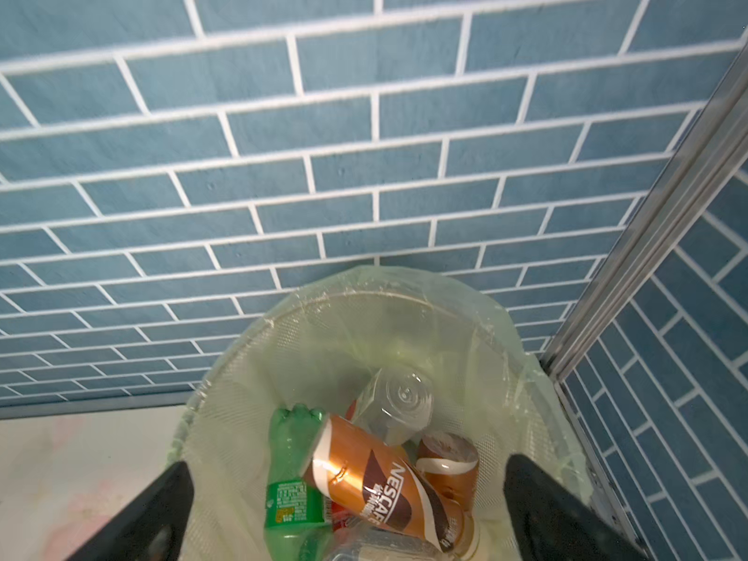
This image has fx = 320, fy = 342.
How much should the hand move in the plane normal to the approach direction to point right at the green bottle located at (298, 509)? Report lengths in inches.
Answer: left: 1.5, then down: 7.4
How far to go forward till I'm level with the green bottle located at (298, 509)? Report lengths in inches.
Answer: 4.0
